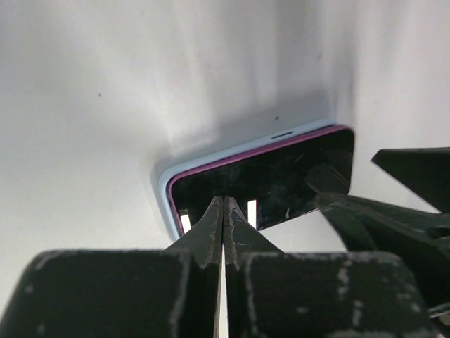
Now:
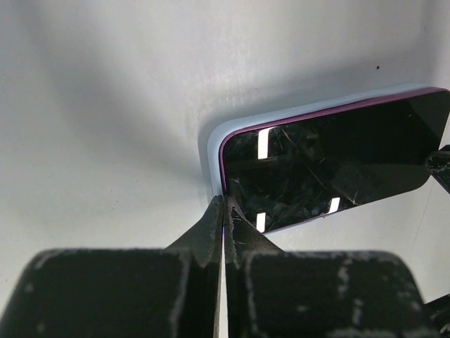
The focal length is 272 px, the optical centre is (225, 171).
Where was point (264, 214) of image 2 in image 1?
hidden
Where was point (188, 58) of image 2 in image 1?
[135, 122]
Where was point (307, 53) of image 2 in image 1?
[227, 107]
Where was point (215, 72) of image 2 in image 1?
[157, 128]
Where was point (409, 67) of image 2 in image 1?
[314, 107]
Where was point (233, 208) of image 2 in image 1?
on the gripper
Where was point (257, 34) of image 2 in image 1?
[185, 99]
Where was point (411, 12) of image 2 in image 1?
[306, 70]
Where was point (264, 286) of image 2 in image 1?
on the gripper
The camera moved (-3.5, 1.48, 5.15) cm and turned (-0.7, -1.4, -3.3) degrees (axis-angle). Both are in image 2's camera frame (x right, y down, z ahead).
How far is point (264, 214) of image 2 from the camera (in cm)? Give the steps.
Match in image 1: hidden, so can't triangulate
Depth ≈ 15.9 cm
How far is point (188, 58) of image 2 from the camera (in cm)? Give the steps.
Match in image 1: (135, 122)
Lens distortion: small
Without the rotation = (135, 122) rotated by (0.7, 1.4, 3.3) degrees = (145, 114)
Disparity in y = 114 − 58 = 56 px
Pixels from centre = 114 − 171 = -57 px
Depth = (focal length × move down − pixels from centre × move ahead) / disparity = (272 × 1.48 − (-57) × 5.15) / 56 = (402.56 − (-293.55)) / 56 = 696.11 / 56 = 12.4 cm
